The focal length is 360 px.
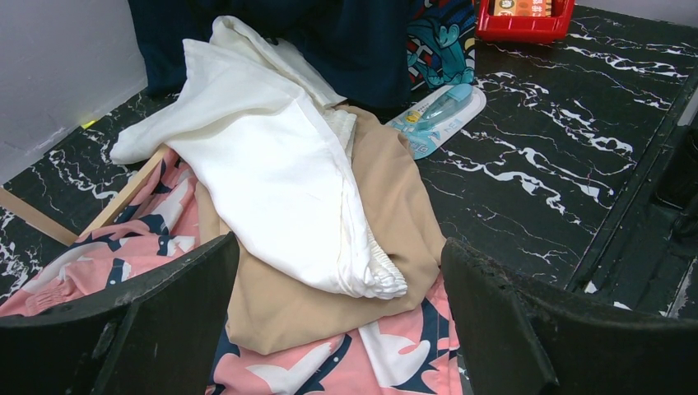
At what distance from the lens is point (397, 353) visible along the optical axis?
0.315m

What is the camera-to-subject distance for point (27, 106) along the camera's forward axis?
1.816ft

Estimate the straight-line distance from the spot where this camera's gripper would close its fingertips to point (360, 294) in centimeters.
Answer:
16.3

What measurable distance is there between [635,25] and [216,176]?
2.088ft

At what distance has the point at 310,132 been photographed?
411 millimetres

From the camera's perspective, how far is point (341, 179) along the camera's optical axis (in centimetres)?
36.2

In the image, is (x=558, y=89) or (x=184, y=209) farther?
(x=558, y=89)

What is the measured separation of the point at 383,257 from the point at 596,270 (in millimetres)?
208

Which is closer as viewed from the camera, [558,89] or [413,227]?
[413,227]

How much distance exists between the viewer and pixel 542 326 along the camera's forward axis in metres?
0.074

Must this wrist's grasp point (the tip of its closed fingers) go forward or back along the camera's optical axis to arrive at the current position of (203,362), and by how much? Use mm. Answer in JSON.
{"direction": "back", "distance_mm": 37}

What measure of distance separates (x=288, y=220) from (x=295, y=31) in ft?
0.967

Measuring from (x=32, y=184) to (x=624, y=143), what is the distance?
2.675ft

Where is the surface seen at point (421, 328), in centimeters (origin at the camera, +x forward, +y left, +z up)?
(32.2, -7.1, -11.6)

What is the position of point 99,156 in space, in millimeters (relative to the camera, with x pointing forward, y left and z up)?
(548, 379, 69)

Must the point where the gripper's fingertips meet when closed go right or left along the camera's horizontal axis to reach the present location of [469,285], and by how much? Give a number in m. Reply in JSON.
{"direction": "right", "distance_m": 0.043}

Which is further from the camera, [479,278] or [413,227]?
[413,227]

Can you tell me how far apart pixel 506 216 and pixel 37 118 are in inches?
28.09

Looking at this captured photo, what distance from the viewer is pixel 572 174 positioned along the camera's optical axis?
1.316 ft

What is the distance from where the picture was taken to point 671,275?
32.7cm

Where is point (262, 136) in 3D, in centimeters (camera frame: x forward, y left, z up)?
(41.8, 9.4, 7.6)

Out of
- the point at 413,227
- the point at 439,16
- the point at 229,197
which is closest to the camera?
the point at 413,227

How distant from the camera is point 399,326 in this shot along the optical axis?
0.327 m

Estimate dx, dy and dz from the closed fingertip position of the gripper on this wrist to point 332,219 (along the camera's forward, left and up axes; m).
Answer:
(0.189, 0.008, 0.000)

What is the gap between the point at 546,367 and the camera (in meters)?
0.071

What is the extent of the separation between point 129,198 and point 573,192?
51.5 centimetres

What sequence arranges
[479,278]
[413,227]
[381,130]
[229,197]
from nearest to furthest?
[479,278], [413,227], [229,197], [381,130]
